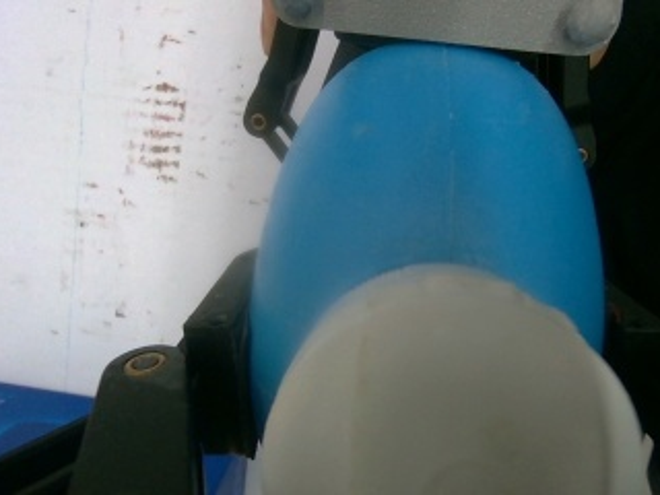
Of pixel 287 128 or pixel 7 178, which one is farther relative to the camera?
pixel 7 178

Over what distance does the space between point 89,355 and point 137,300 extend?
2.56 inches

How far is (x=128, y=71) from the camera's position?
0.340m

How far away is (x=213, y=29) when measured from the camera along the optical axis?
33.0 cm

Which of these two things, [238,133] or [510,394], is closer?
[510,394]

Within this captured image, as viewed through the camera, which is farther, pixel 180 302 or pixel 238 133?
pixel 180 302

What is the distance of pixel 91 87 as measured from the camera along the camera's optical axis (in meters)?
0.344

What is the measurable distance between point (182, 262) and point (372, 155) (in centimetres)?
30.8

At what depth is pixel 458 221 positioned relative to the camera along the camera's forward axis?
0.072m

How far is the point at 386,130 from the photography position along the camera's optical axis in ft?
0.263

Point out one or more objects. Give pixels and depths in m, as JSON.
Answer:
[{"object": "white sheet", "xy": [46, 186], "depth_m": 0.360}]

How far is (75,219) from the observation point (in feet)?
1.187

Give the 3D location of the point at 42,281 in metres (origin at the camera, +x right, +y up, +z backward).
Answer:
(-0.230, -0.027, -0.373)

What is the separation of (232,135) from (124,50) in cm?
9.9

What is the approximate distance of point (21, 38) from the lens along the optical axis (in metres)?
0.343

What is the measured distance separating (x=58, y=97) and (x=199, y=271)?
0.543 feet

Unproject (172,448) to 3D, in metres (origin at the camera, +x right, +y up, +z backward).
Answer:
(-0.021, -0.028, -0.062)

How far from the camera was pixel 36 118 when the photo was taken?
0.352m
